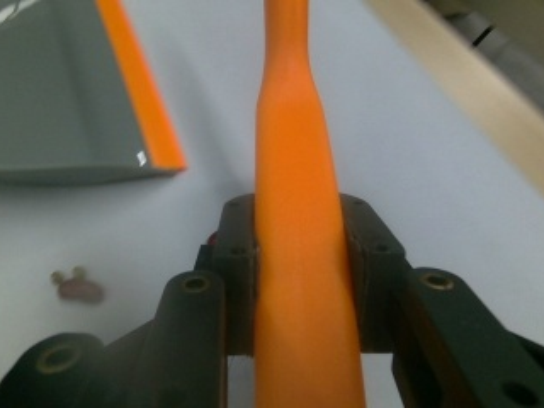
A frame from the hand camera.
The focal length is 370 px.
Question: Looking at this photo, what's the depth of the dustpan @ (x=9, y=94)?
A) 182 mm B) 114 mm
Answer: A

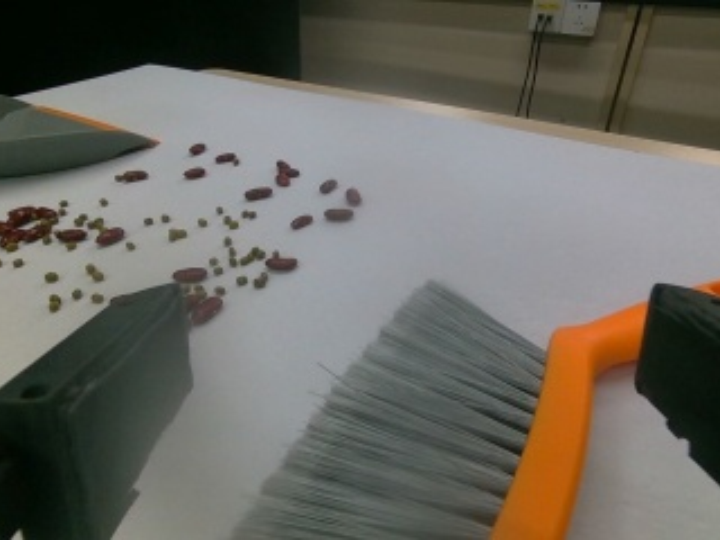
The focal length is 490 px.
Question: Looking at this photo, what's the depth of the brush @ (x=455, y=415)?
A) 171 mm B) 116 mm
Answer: A

